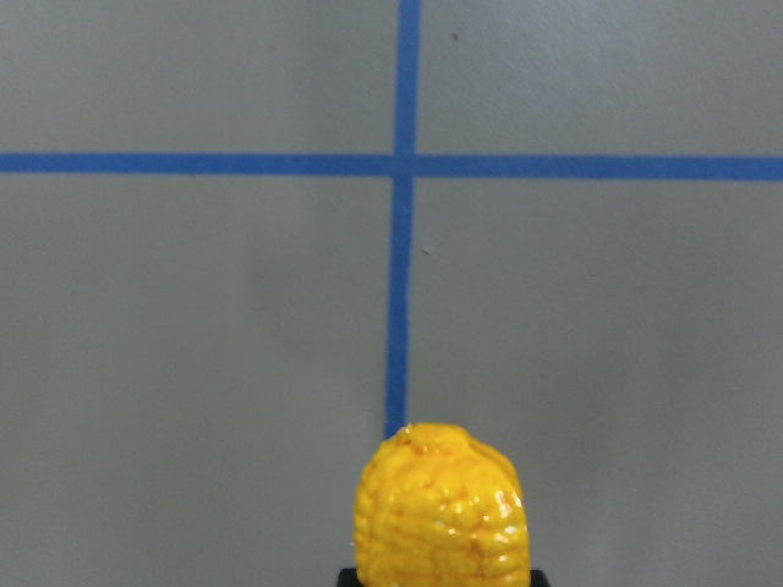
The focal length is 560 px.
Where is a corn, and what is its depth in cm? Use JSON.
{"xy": [438, 513], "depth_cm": 14.1}
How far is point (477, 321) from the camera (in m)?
0.253
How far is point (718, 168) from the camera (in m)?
0.238
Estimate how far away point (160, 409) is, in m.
0.277
